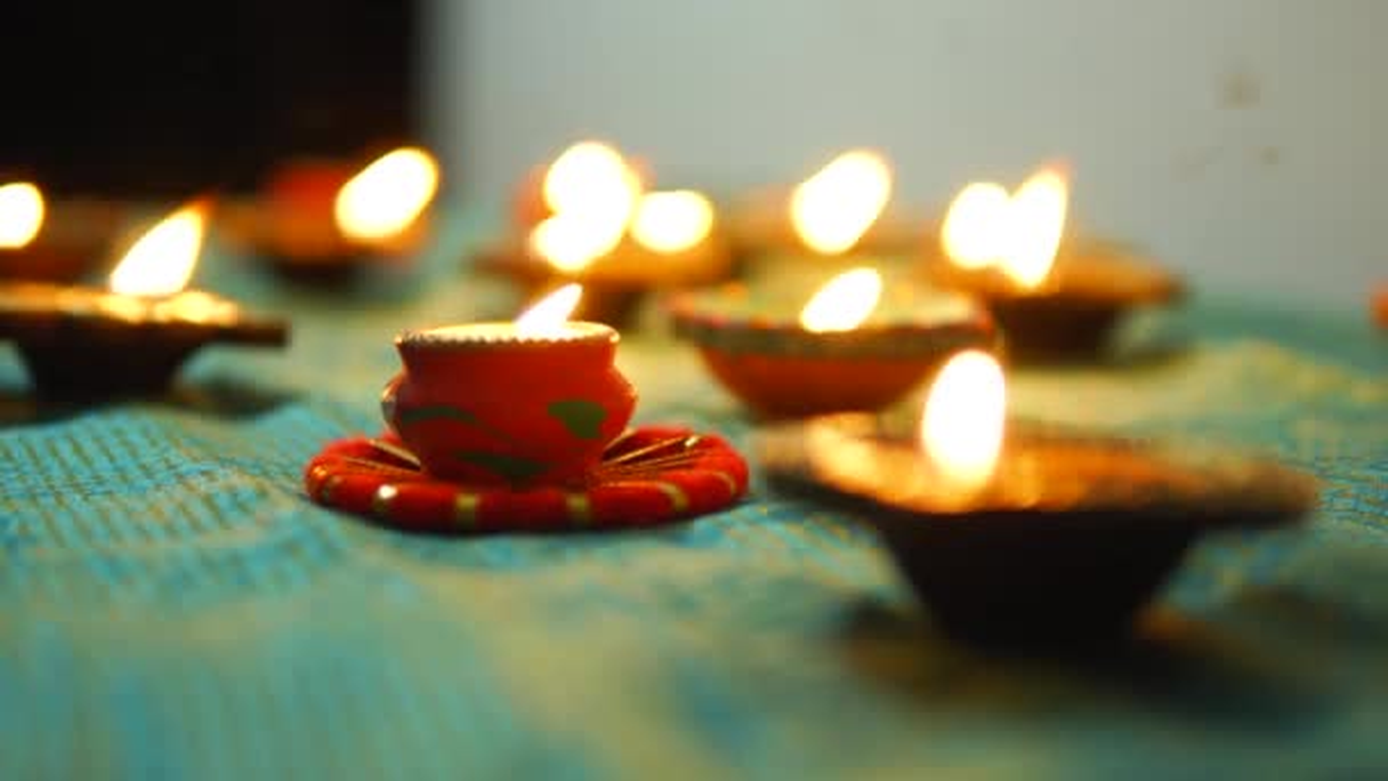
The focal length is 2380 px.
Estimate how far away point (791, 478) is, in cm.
33.5
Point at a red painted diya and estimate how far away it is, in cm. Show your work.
Pixel: (587, 505)
Opposite edges: (309, 492), (743, 482)
Size in the image = √((743 − 309)² + (492 − 482)²) = 434 px
Physical size ≈ 7.3 cm
Depth = focal length × physical size / size in the image = 2380 × 7.3 / 434 = 40.0 cm
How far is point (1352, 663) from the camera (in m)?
0.329
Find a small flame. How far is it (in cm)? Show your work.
Pixel: (964, 419)
Opposite edges: (959, 485), (973, 350)
Size in the image = √((973 − 959)² + (485 − 350)²) = 136 px
Physical size ≈ 2.0 cm
Depth = focal length × physical size / size in the image = 2380 × 2.0 / 136 = 35.0 cm
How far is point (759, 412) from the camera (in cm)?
53.3
